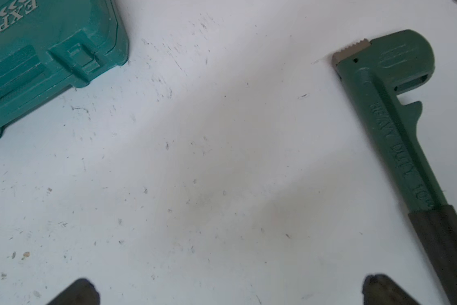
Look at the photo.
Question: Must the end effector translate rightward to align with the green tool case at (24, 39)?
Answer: no

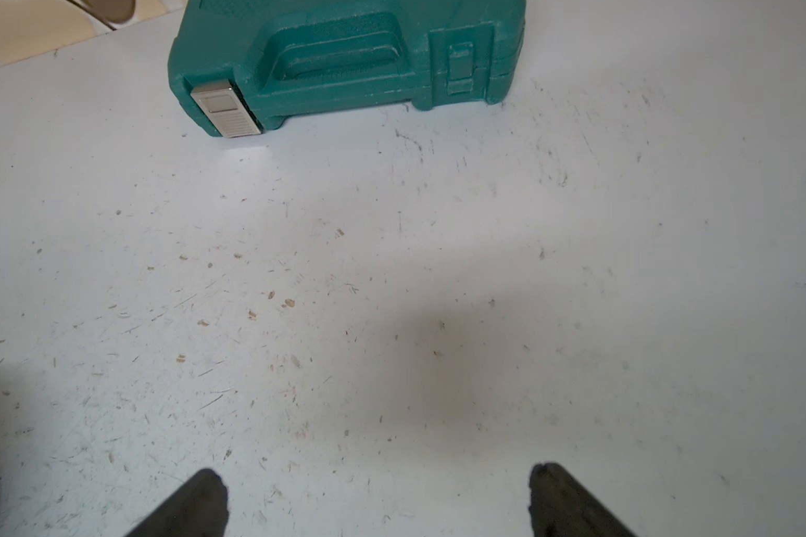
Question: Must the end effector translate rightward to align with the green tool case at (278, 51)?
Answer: no

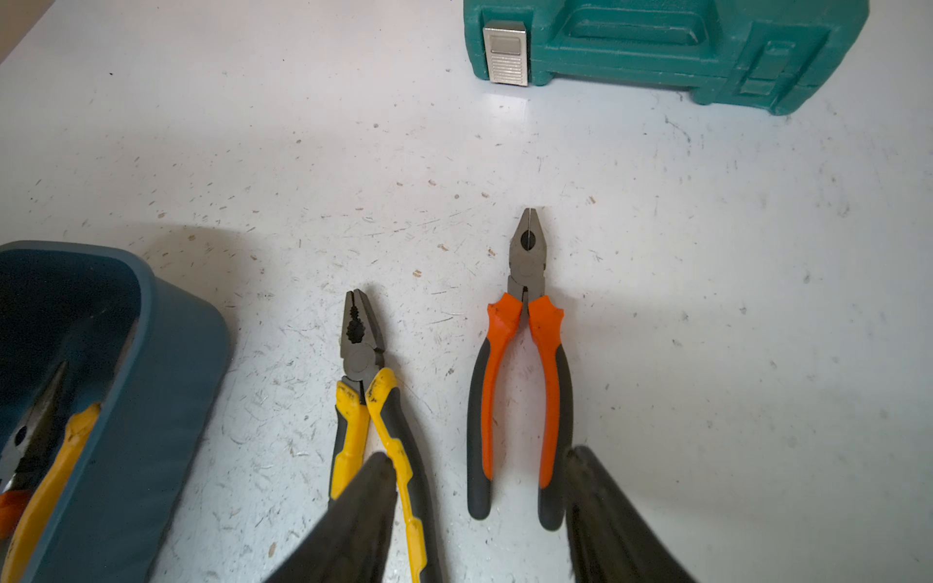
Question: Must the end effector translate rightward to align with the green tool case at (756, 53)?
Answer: yes

